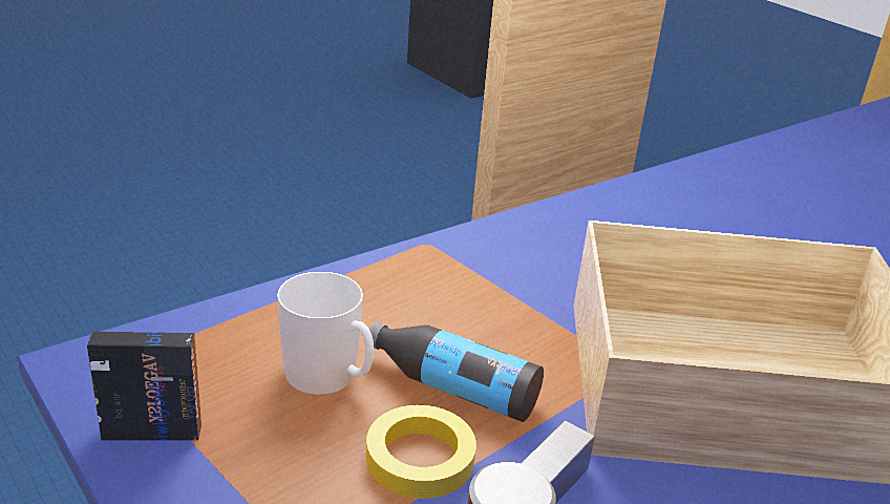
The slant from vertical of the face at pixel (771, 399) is 0 deg.
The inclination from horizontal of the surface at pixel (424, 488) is 90 deg.
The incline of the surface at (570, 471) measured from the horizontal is 90 deg.
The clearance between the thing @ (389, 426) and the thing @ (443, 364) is 34 mm.
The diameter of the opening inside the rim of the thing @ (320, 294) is 90 mm.
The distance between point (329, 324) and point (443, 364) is 136 mm.
